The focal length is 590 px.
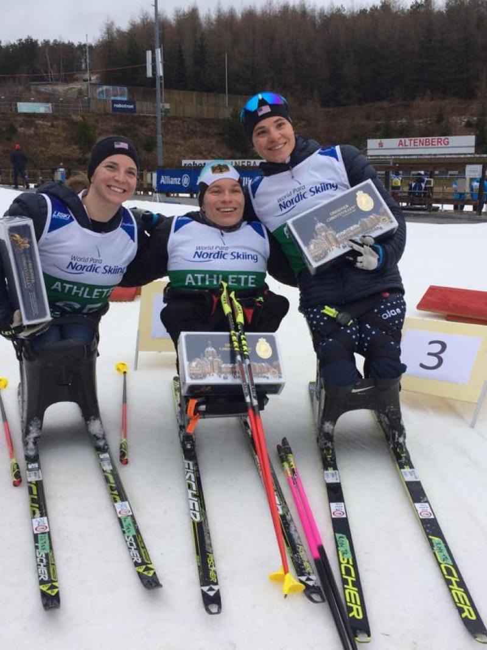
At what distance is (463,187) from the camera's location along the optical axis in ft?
59.4

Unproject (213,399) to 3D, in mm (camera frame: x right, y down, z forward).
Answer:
(-147, 362, 2867)

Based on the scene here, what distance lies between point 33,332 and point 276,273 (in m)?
1.38

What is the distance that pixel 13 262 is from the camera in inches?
107

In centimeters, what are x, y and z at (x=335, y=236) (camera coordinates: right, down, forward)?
(47, -45, 298)

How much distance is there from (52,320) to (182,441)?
928 mm

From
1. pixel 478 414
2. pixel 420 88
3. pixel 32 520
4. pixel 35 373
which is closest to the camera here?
pixel 32 520

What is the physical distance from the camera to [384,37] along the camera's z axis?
60.4 meters

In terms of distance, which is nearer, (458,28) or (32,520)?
(32,520)

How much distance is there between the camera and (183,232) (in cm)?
312

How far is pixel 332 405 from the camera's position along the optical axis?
2988mm

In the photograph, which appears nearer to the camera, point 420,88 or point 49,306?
point 49,306

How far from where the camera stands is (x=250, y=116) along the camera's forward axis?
10.4 ft

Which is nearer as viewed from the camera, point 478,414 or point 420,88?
point 478,414

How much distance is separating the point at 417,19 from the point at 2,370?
226 ft

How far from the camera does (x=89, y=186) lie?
319 cm

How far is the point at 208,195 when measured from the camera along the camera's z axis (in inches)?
123

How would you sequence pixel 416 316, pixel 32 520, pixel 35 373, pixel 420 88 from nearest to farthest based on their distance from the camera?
pixel 32 520
pixel 35 373
pixel 416 316
pixel 420 88

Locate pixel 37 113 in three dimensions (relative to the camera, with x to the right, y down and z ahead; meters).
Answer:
(-15.20, -15.58, 43.41)

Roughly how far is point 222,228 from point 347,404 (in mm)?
1126

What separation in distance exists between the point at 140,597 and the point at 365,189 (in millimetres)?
2169

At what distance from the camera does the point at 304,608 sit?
2043mm

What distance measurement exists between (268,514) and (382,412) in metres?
0.84
